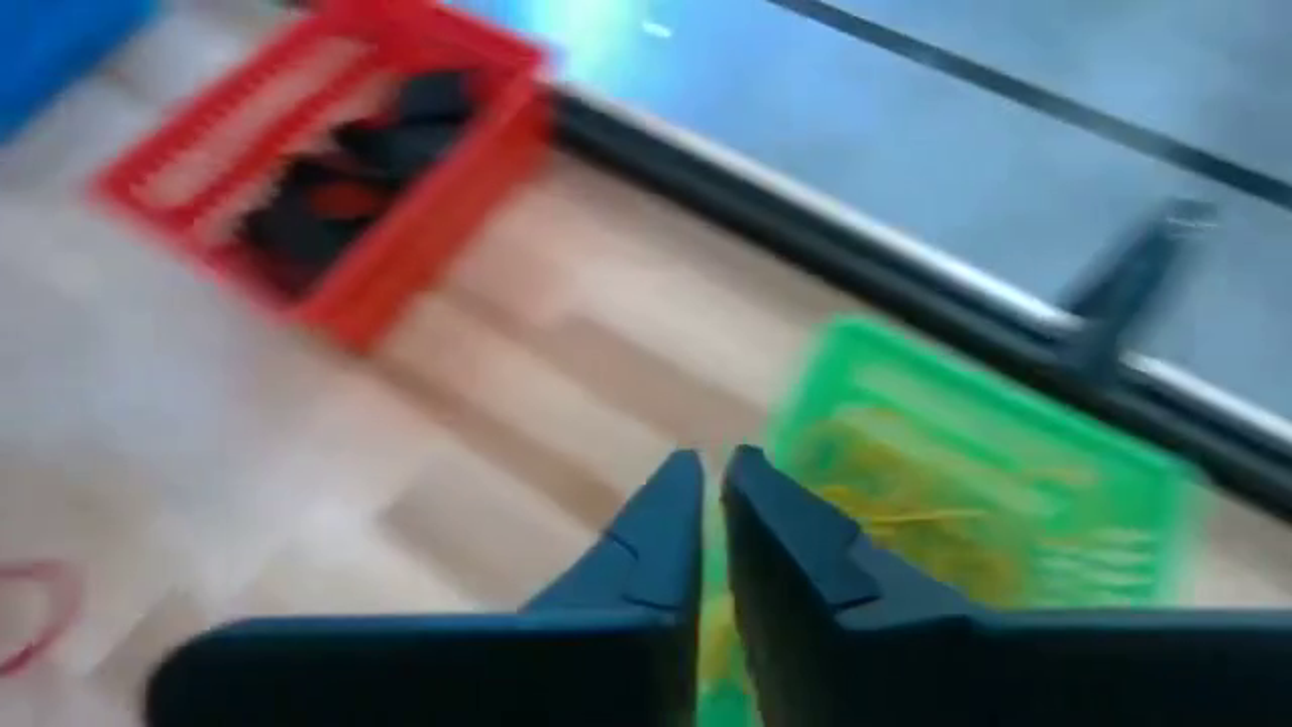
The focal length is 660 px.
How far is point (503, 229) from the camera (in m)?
0.30
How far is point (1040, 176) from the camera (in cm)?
113.3
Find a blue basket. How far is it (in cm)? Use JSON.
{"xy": [61, 33], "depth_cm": 33.3}
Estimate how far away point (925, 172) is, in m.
1.14
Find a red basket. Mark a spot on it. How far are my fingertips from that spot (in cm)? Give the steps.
Where the fingertips would meet: pixel (722, 476), depth ≈ 10.9 cm
Red basket: pixel (194, 174), depth ≈ 26.7 cm
Ahead = object depth - fingertip depth = 26.7 - 10.9 = 15.8 cm
Right of the fingertips ≈ -20.2 cm
Down from the fingertips ≈ -9.7 cm
Total distance = sqrt(ahead^2 + right^2 + down^2) = sqrt(15.8^2 + (-20.2)^2 + (-9.7)^2) = 27.4 cm
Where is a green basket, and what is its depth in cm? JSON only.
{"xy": [1024, 501], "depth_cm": 22.5}
